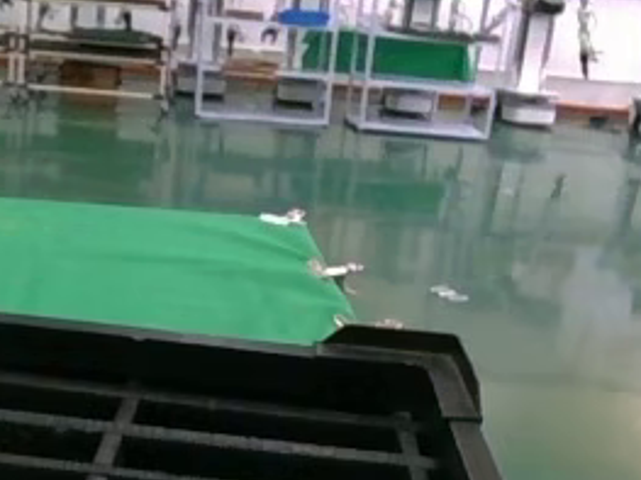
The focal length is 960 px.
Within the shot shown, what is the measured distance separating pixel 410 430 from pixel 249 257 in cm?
80.4

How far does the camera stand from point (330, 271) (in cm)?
125.9

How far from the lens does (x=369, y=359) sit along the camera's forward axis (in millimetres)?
517

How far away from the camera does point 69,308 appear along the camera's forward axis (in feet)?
3.325

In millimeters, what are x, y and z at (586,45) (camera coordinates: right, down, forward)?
(2027, -1511, 7914)

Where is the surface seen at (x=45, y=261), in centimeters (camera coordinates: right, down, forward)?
(-34.0, 2.7, 114.8)

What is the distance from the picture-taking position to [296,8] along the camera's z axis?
22.150 ft

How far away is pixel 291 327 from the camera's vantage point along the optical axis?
41.05 inches

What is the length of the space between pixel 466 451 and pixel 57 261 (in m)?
0.829

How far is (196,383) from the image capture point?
1.678 feet

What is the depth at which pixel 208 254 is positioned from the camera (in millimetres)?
1265

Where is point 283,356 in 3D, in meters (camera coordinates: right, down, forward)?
(-0.020, 0.062, 0.510)

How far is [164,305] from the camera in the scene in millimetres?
1061

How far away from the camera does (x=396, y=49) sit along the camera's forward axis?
7.000 metres
